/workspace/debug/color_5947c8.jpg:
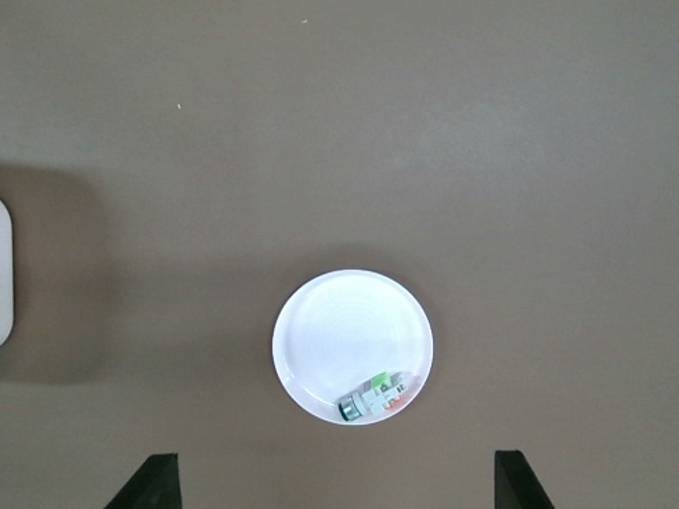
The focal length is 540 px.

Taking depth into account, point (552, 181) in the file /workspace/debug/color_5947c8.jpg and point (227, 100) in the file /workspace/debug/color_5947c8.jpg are 375mm apart.
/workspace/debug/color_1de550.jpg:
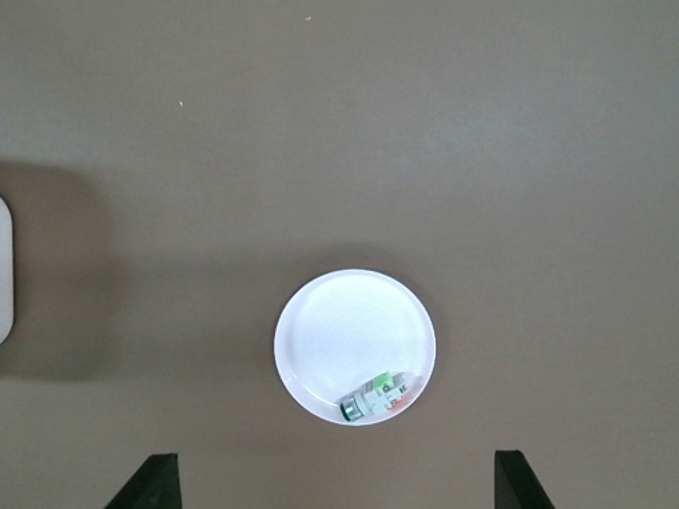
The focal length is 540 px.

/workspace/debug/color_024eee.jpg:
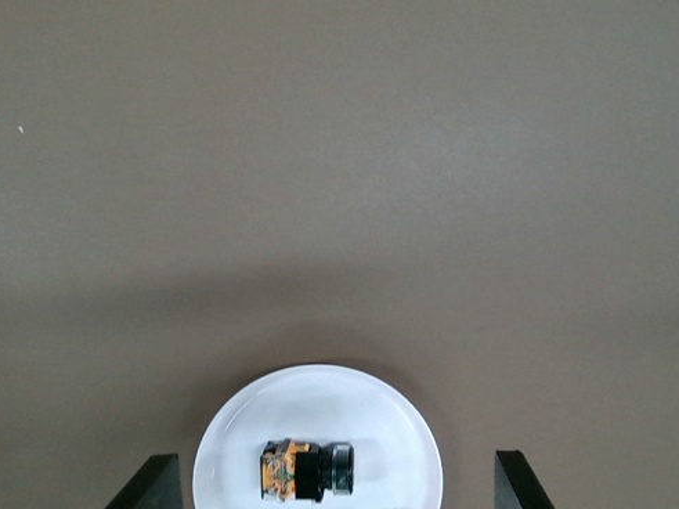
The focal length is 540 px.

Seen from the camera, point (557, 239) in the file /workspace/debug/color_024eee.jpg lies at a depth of 394mm.
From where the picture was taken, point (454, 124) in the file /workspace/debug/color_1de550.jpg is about 587mm away.
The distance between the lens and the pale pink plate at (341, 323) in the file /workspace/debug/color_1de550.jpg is 622mm.
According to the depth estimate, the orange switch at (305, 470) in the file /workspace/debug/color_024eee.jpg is 378mm from the camera.
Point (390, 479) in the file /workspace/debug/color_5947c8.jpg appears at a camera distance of 646mm.
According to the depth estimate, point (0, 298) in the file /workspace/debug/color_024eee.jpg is 403mm from the camera.
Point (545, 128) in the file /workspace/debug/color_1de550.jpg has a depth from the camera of 580mm.
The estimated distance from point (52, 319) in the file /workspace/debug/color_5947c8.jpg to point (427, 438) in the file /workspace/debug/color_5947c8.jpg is 472mm.
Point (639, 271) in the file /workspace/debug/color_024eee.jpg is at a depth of 394mm.
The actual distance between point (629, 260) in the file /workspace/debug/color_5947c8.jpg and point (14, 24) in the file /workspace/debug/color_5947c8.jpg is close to 739mm.
